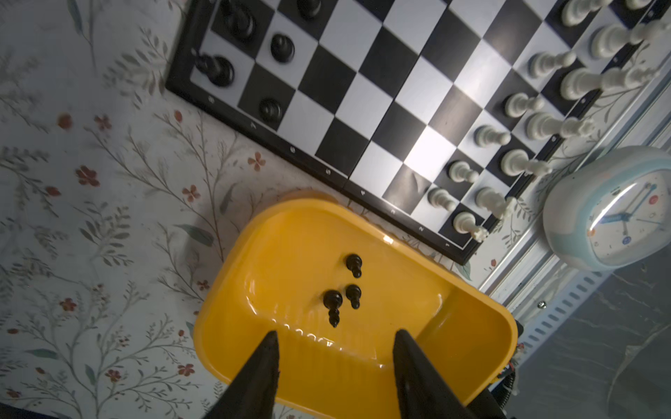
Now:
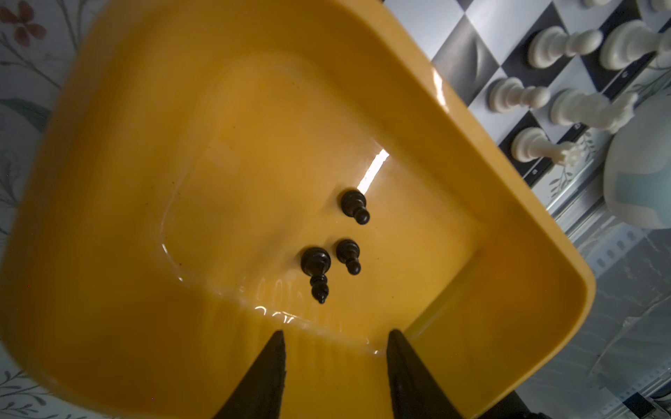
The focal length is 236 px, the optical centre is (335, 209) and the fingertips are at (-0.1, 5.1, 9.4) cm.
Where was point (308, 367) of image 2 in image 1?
[331, 372]
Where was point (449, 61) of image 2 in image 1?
[399, 185]
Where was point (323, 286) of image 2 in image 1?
[336, 316]
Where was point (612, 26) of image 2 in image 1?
[504, 152]
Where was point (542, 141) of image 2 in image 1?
[468, 222]
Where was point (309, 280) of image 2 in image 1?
[328, 312]
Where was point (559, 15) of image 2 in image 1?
[464, 153]
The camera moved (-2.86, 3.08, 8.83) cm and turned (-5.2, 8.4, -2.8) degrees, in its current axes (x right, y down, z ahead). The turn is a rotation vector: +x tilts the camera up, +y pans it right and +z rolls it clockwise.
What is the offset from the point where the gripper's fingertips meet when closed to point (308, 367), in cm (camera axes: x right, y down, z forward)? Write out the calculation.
Match in image 1: (331, 372)
Lens distortion: small, but non-square pixels can throw off triangulation
Estimated depth ≈ 16.3 cm
Right of the camera ≈ -1.9 cm
Down from the camera ≈ 10.2 cm
Offset = (right, down, depth) - fingertips = (-1.9, 10.2, 16.3) - (-0.1, 5.1, 9.4) = (-1.8, 5.1, 6.9) cm
Between the fingers? no
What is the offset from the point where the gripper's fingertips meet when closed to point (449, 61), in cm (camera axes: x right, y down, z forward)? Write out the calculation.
Match in image 1: (399, 185)
Lens distortion: small
Without the rotation = (399, 185) rotated by (5.2, -8.4, 2.8) degrees = (365, 166)
Disparity in y = 166 - 61 = 105 px
Pixels from centre = 166 - 209 = -43 px
Depth = (focal length × move down - pixels from centre × move ahead) / disparity = (236 × 3.08 - (-43) × 8.83) / 105 = (726.88 - (-379.69)) / 105 = 1106.57 / 105 = 10.5 cm
Right of the camera ≈ 5.1 cm
Down from the camera ≈ -6.1 cm
Offset = (right, down, depth) - fingertips = (5.1, -6.1, 10.5) - (-0.1, 5.1, 9.4) = (5.2, -11.2, 1.1) cm
Between the fingers? no
